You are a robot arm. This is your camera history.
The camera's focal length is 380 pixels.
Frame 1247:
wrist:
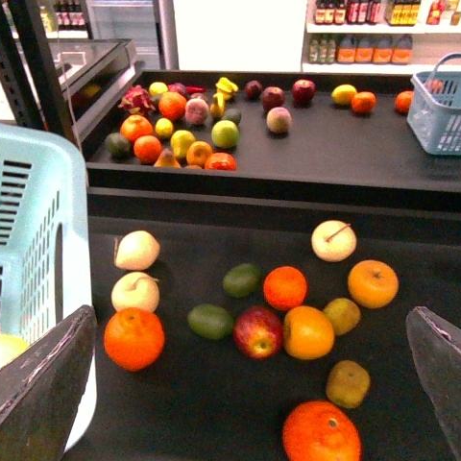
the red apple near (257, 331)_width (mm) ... 80
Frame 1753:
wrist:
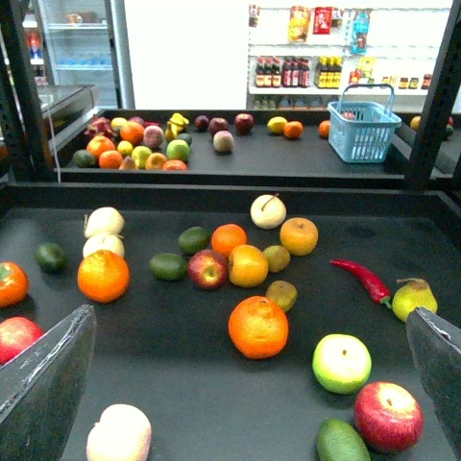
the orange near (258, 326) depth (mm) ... 585
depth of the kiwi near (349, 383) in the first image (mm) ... 563
